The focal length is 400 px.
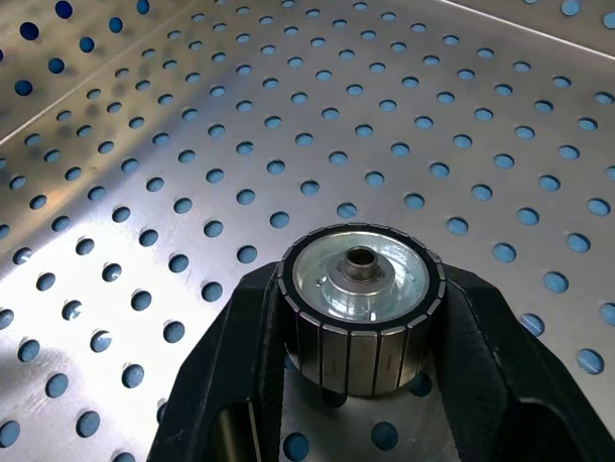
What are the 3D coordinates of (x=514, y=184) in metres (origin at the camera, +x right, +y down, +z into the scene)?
(0.071, -0.016, 0.135)

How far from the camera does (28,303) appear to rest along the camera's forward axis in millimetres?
127

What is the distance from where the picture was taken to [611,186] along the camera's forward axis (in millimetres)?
131

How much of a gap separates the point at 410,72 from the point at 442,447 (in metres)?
0.140

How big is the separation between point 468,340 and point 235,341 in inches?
1.60

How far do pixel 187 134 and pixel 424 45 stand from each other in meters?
0.110

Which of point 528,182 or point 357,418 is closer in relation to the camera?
point 357,418

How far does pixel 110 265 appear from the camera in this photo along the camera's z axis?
133 millimetres

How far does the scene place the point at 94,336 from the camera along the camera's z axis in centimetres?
12.0

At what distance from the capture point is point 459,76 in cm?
16.4

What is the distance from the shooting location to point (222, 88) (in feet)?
0.578

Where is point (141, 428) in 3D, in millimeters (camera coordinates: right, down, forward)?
(-44, 53, 105)

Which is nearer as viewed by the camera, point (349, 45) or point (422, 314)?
point (422, 314)

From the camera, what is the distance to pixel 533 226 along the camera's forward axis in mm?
126

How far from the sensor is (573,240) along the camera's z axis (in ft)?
0.402

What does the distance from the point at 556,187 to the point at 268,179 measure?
9.9cm

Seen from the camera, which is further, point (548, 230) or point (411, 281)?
point (548, 230)

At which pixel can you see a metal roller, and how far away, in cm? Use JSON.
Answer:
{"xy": [361, 299], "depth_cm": 8.1}
